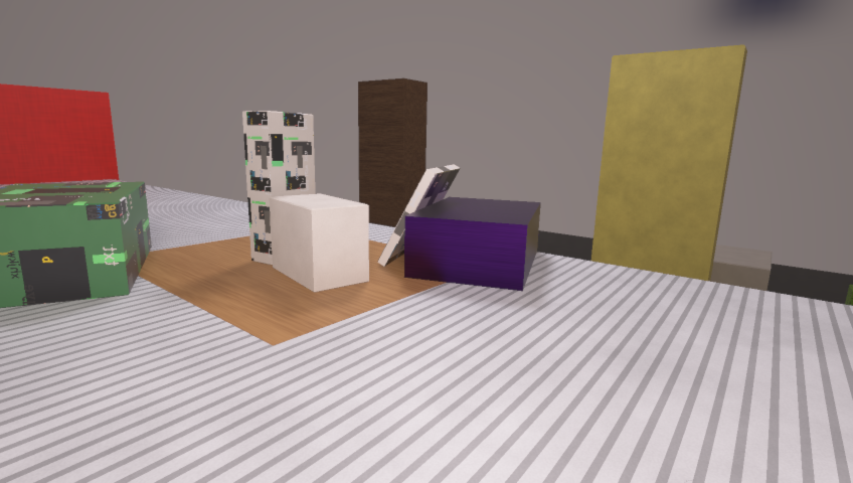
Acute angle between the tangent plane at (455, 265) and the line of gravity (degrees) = 0
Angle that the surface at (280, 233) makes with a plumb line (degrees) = 0
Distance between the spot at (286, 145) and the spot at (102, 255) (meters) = 0.151
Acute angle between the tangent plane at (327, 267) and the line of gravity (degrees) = 0
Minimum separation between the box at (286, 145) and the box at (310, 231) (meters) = 0.005
